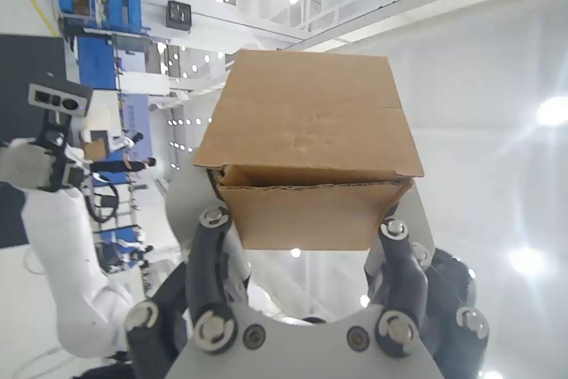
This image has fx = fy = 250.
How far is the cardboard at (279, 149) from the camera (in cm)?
9.5
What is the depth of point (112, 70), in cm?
566.4
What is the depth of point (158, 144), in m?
7.308
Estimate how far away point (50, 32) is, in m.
3.948
